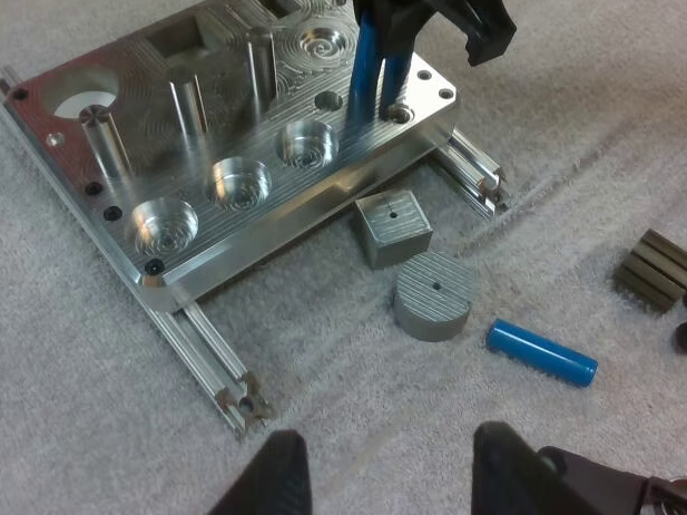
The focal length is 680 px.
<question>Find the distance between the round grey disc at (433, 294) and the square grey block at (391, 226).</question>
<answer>53 millimeters</answer>
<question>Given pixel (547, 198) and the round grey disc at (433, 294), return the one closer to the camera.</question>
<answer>The round grey disc at (433, 294)</answer>
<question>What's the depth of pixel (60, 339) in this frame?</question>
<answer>399 millimeters</answer>
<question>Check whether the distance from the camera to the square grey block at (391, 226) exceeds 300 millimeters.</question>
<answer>Yes</answer>
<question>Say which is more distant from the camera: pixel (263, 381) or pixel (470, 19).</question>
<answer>Pixel (263, 381)</answer>
